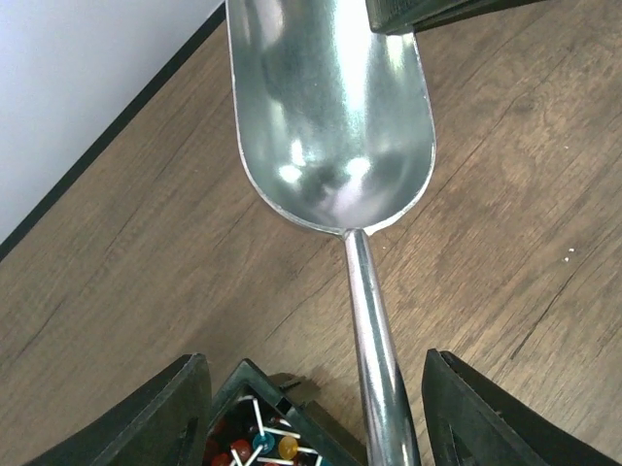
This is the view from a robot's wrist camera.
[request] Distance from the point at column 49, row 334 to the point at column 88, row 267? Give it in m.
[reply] approx. 0.068 meters
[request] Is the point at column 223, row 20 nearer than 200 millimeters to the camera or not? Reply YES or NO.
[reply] NO
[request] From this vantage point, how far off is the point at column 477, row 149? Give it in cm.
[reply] approx. 30.6 centimeters
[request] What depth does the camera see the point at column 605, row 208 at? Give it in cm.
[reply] approx. 27.5 centimeters
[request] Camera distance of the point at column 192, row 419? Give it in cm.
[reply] approx. 9.2 centimeters
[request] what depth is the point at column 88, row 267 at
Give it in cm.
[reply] approx. 35.0 centimeters
